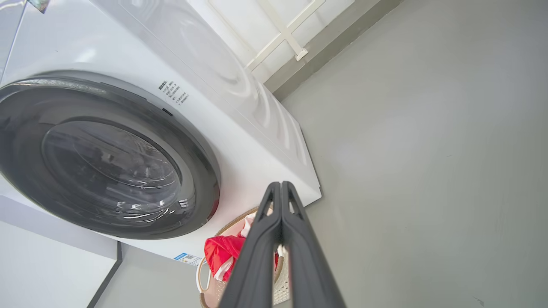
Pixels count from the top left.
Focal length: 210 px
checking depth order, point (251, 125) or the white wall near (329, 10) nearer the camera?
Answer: point (251, 125)
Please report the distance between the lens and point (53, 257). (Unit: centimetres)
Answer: about 131.7 centimetres
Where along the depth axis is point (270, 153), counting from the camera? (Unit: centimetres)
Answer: about 49.1 centimetres
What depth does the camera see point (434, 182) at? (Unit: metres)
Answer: about 0.444 metres
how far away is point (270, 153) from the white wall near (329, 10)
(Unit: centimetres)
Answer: about 110.6 centimetres
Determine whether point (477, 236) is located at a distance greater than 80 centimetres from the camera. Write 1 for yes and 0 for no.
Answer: 0
